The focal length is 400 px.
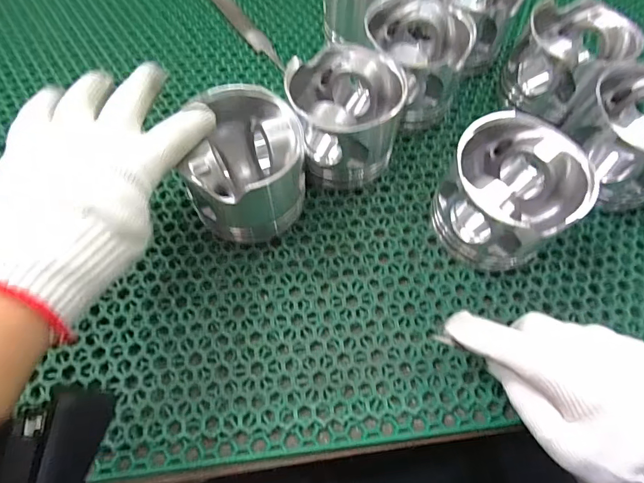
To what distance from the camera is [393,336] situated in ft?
0.948

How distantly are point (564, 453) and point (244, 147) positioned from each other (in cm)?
28.5

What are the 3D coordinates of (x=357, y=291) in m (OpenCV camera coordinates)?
(0.027, 0.038, 0.303)

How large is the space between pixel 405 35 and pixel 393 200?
15.4cm

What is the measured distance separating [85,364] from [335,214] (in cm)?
20.9

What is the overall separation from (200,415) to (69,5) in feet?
1.497

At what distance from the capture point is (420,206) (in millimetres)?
336

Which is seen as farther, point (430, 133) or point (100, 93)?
point (430, 133)

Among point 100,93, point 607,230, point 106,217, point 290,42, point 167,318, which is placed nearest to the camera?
point 106,217

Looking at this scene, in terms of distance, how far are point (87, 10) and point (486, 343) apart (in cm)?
51.1

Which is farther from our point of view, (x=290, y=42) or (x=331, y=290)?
(x=290, y=42)

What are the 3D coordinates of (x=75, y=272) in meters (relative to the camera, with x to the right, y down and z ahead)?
(-0.117, 0.015, 0.192)

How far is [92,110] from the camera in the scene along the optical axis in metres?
0.241

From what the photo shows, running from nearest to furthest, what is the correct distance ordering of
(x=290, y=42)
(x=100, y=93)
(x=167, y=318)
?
(x=100, y=93) → (x=167, y=318) → (x=290, y=42)

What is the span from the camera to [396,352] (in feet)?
0.932

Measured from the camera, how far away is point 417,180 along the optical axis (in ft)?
1.143

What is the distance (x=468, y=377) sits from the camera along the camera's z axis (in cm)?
27.8

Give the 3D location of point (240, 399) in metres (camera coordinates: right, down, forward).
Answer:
(-0.054, 0.104, 0.267)

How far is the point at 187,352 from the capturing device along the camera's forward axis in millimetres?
280

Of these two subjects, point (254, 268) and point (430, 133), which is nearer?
point (254, 268)

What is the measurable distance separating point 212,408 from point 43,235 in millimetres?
146

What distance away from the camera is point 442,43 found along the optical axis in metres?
0.349

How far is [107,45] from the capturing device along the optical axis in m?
0.414
